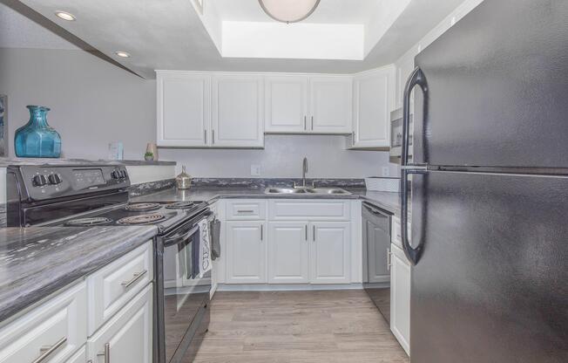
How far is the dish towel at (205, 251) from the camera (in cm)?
177.4
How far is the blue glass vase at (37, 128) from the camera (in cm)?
159.6
